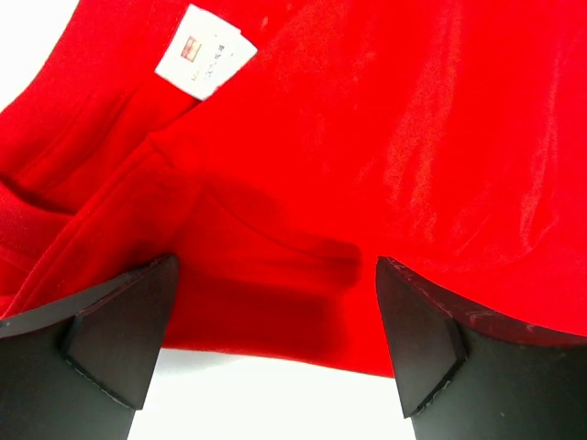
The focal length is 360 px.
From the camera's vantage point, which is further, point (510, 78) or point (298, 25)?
point (510, 78)

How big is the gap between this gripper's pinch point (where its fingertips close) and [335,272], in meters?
0.03

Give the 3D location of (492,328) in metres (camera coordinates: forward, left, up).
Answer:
(0.074, -0.043, -0.022)

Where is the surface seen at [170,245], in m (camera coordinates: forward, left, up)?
(0.142, 0.046, -0.009)

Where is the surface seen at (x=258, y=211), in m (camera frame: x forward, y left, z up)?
(0.142, 0.011, 0.005)

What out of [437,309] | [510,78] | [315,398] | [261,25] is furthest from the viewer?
[315,398]

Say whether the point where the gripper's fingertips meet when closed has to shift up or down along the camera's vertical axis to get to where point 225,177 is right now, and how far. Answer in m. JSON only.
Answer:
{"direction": "up", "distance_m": 0.034}

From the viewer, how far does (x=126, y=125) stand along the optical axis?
4.92 inches

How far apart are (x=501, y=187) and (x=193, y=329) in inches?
5.79

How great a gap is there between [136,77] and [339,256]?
10.5cm

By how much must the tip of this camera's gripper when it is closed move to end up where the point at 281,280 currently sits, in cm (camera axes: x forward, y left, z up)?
(0.8, -0.3, -0.8)

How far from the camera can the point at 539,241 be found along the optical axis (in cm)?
17.1

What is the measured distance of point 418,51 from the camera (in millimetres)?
139

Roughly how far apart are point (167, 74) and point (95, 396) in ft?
0.33

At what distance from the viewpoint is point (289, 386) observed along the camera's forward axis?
7.29 inches

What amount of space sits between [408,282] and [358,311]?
5.9cm

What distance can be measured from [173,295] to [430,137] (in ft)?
0.41

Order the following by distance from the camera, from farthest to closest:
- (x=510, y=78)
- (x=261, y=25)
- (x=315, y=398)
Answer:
(x=315, y=398) → (x=510, y=78) → (x=261, y=25)

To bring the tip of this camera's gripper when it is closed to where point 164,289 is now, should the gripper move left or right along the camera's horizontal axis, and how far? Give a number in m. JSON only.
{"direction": "left", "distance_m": 0.042}

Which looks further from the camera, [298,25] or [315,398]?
[315,398]

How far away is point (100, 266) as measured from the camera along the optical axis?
5.03 inches

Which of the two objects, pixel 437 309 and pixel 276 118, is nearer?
pixel 437 309

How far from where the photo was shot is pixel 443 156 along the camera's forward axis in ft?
0.49

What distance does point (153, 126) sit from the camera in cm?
12.7

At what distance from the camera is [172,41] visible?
120mm

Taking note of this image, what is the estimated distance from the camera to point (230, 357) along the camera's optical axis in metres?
0.17
